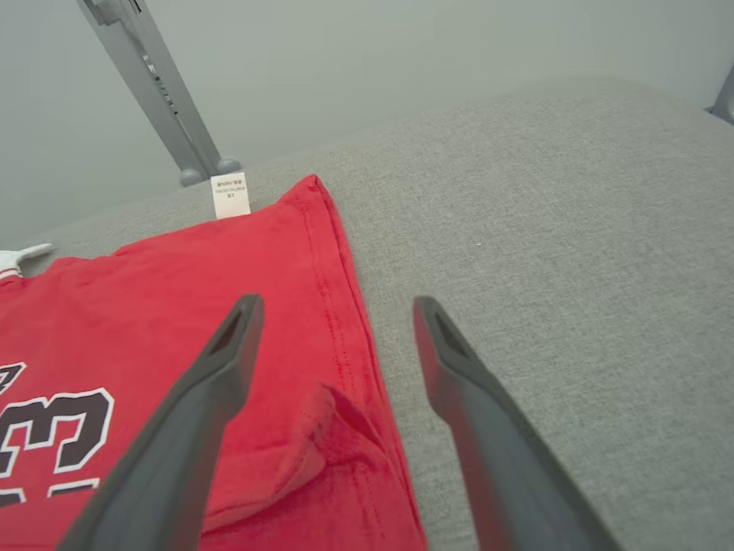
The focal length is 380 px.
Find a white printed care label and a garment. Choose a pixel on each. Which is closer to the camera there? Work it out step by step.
White printed care label: pixel (229, 192), depth ≈ 28.4 cm
Garment: pixel (2, 387), depth ≈ 23.0 cm
Comparison: 23.0 < 28.4
Closer to the camera: garment
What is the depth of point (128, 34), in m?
0.501
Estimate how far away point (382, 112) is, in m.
0.623
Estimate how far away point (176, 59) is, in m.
0.530
